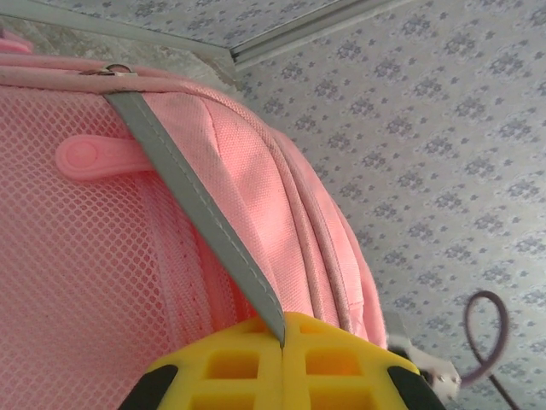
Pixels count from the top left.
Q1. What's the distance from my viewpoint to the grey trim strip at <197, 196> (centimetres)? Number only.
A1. 8.5

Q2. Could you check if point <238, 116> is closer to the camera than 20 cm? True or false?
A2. True.

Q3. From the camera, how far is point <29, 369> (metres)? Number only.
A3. 0.093

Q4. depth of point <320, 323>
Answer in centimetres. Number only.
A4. 8.2

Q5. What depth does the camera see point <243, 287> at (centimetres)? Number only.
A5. 7.7

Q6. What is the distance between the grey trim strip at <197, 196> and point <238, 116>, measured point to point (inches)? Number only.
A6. 2.0

